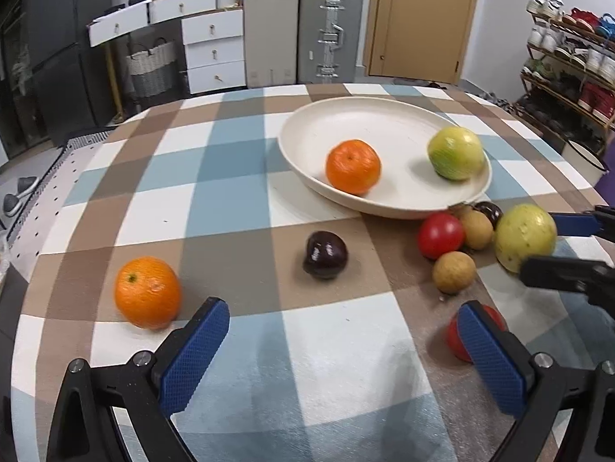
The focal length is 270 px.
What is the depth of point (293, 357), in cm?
13.9
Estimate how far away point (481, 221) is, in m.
0.190
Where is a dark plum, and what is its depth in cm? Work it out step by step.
Position in the image: (325, 253)
Edge pixels: (322, 280), (330, 232)
Size in pixels = √((330 − 322)² + (280 − 232)²) = 49 px
True size ≈ 3.1 cm
Depth = focal length × true size ÷ size in pixels = 270 × 3.1 ÷ 49 = 17.1 cm
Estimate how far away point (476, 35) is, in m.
2.029
